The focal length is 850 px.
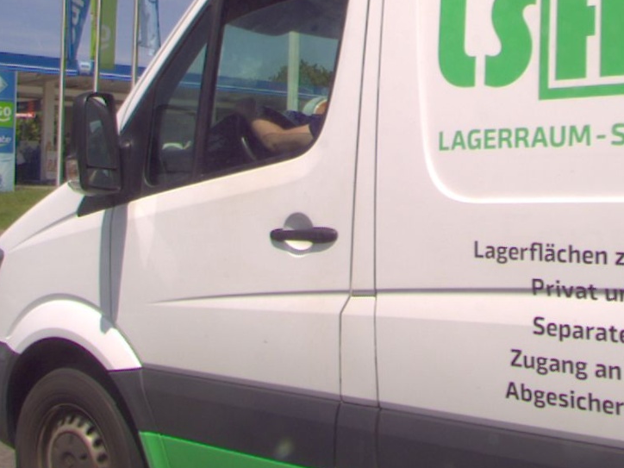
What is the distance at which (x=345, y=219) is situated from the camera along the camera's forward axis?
8.08ft

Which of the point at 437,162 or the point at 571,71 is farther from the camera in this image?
the point at 437,162

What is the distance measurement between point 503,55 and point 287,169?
86 cm

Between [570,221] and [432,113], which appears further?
[432,113]

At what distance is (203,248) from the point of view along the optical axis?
2832 millimetres

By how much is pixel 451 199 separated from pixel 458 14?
0.50 m

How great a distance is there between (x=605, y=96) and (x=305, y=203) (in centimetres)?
96

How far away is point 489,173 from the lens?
7.22 feet

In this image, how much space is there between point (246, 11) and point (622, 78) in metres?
1.28

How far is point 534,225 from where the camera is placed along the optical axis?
2.11 meters

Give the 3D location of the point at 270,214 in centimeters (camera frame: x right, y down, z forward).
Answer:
(-12, -6, 265)

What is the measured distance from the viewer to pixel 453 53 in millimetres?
2284

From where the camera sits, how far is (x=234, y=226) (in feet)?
9.02

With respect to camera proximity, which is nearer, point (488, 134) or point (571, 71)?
point (571, 71)

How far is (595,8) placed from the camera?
2.04m

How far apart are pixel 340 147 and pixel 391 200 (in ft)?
1.40

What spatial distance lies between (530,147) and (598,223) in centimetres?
27

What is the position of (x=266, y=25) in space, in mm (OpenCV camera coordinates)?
(-143, -655, 2753)

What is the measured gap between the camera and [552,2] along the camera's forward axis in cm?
210

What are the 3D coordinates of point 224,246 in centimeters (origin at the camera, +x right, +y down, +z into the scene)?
(-27, 3, 277)

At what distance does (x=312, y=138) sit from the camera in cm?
260

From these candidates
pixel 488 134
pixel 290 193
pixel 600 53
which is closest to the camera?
pixel 600 53

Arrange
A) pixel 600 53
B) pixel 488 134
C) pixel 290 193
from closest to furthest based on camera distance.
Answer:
1. pixel 600 53
2. pixel 488 134
3. pixel 290 193
